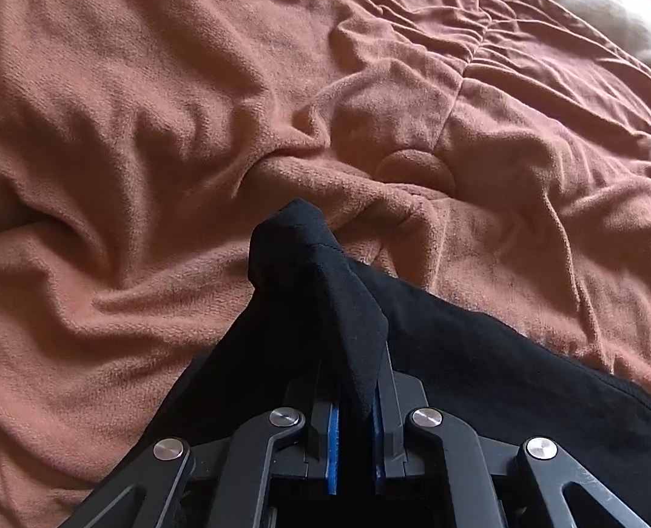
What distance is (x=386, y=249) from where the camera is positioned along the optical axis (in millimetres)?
208

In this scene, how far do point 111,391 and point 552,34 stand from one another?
22.77 inches

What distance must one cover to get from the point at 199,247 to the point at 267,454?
15.3cm

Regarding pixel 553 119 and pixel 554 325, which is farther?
pixel 553 119

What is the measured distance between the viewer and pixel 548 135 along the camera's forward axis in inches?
8.91

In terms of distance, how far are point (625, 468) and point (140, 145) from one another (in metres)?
0.329

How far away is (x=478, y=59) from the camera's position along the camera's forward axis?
308 mm

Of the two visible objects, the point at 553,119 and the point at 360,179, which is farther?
the point at 553,119

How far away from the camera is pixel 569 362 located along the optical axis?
17.2 centimetres

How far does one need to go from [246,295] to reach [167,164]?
85 mm

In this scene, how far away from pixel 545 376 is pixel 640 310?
12.1 cm

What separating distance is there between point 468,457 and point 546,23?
526mm

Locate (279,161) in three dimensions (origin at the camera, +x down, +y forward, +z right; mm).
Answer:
(-57, 200, -26)

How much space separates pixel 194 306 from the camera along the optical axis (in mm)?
190

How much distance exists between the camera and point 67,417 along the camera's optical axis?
0.150 metres

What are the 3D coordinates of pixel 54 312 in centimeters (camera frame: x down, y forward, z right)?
(2.8, 16.3, -14.8)

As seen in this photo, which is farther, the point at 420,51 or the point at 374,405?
the point at 420,51

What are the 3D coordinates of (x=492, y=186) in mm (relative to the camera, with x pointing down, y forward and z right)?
(-51, 226, 110)

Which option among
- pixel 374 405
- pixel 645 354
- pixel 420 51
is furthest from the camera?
pixel 420 51

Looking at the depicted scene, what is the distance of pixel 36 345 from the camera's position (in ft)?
0.536

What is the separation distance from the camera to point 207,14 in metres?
0.181

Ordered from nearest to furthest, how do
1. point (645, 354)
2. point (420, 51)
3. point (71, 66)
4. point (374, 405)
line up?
point (374, 405) < point (71, 66) < point (645, 354) < point (420, 51)

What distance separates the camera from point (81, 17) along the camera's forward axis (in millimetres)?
150
